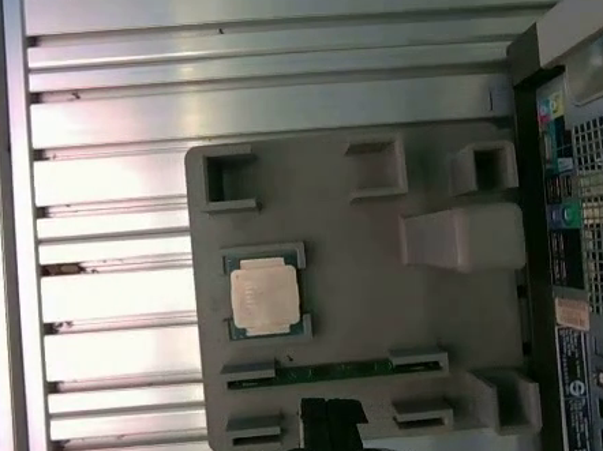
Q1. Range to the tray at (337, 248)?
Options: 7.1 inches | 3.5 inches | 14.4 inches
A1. 14.4 inches

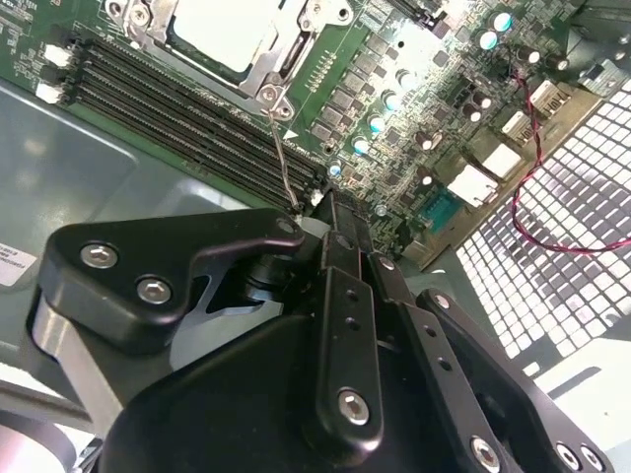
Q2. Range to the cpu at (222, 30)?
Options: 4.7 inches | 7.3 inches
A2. 7.3 inches

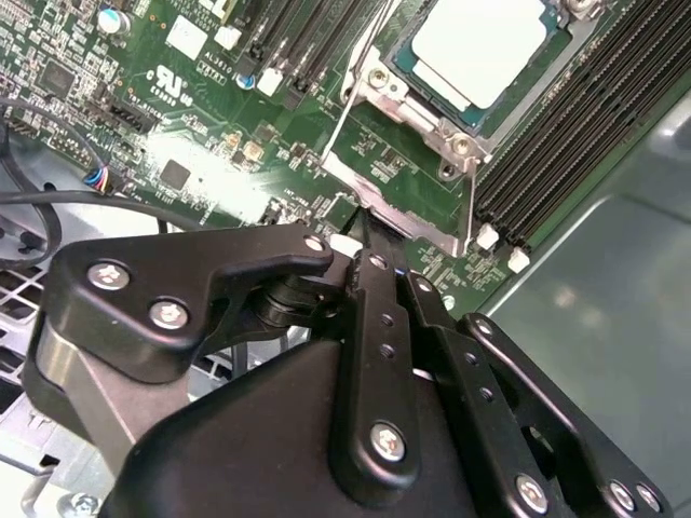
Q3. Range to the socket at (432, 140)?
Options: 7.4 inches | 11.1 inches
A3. 7.4 inches

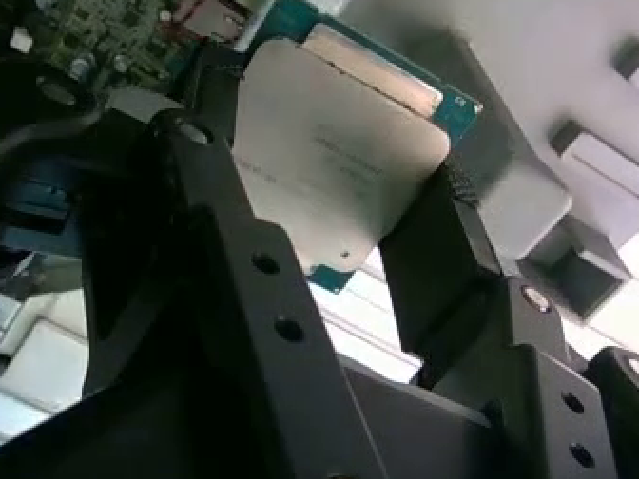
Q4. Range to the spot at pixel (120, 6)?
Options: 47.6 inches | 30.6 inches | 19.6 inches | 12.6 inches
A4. 12.6 inches

